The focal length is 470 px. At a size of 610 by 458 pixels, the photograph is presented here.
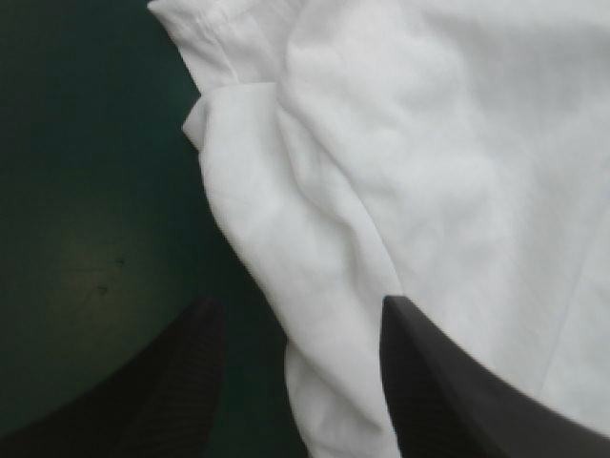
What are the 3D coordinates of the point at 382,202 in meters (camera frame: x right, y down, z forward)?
(0.034, -0.001, 0.194)

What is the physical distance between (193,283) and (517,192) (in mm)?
154

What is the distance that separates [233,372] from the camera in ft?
0.742

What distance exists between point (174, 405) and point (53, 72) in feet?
0.589

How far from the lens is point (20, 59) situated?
207 mm

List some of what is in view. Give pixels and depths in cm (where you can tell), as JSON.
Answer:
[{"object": "T-shirt", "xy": [429, 143]}, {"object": "teal-green cover", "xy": [87, 191], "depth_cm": 21.3}]

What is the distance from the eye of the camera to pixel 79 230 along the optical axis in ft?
0.702

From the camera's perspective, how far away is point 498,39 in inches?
8.03

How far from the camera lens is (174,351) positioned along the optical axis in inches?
3.47

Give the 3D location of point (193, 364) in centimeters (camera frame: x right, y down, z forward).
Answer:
(-2.1, 3.1, 9.2)

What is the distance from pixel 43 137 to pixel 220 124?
82mm

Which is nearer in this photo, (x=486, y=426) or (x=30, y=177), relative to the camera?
(x=486, y=426)

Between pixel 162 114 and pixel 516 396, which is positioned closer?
pixel 516 396

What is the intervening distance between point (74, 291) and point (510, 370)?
0.198 metres

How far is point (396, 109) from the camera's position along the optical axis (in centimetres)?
19.6

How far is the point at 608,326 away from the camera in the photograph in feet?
0.701

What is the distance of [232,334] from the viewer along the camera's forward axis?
8.78 inches
